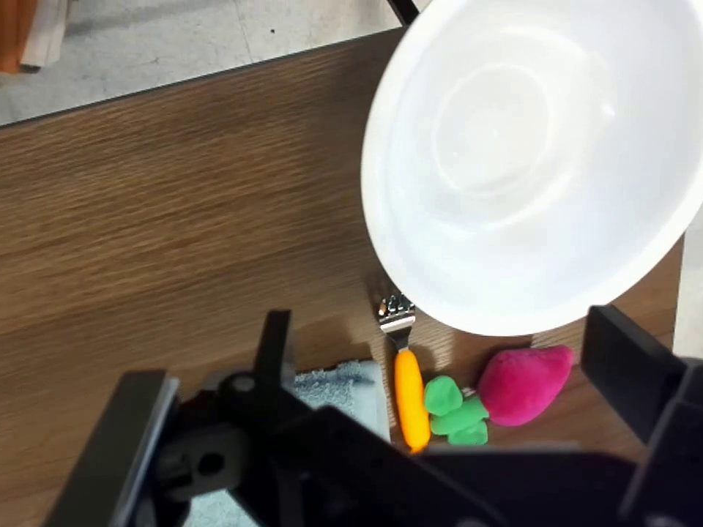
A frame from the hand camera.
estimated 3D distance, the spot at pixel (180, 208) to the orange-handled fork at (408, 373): 189 millimeters
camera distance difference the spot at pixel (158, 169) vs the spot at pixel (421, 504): 215 millimeters
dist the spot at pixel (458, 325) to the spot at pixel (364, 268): 74 millimeters
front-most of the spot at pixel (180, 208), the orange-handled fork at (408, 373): The spot at pixel (180, 208)
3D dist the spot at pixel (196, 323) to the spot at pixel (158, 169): 97 millimeters
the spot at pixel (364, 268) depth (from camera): 346 millimeters
